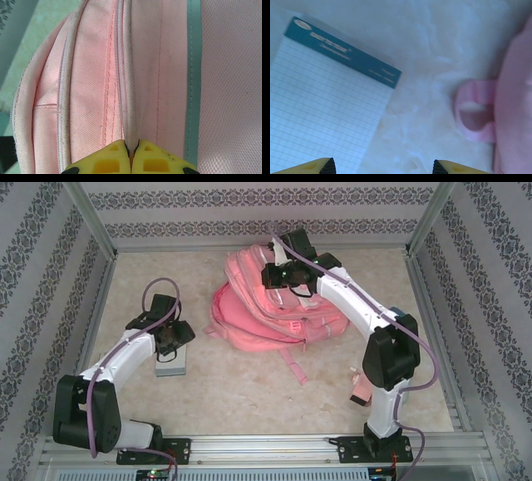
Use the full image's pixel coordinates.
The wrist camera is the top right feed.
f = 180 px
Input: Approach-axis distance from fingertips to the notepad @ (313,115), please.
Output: ~0.060 meters
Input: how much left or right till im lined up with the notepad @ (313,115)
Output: 0.059 meters left
